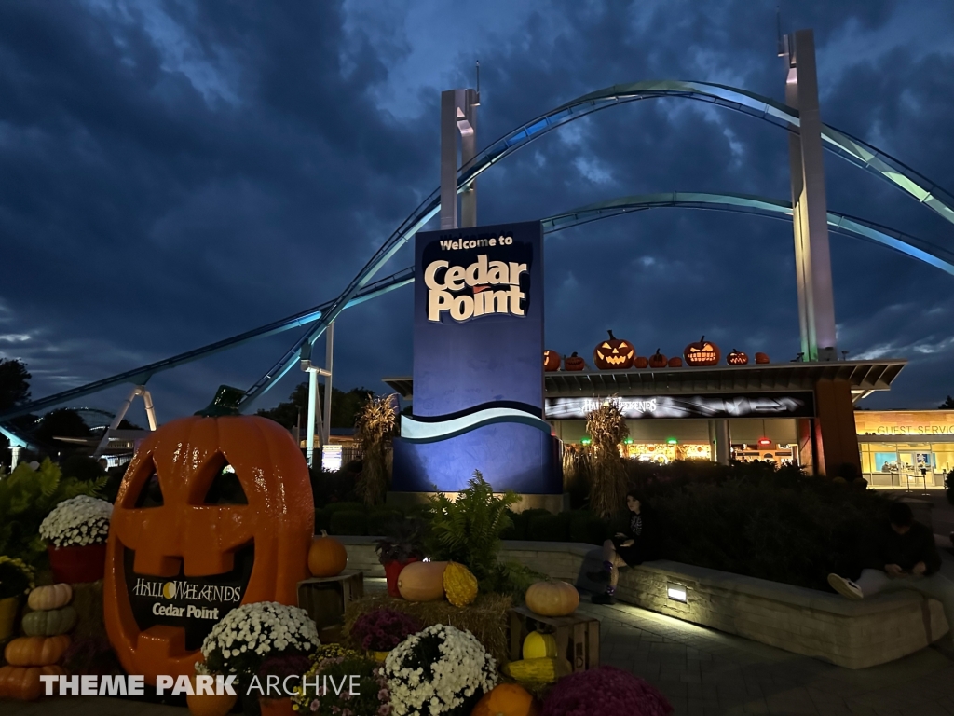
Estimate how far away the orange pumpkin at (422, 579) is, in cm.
430.1
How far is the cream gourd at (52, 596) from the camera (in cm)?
456.6
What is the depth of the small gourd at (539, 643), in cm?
381.8
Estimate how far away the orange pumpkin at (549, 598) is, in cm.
399.0
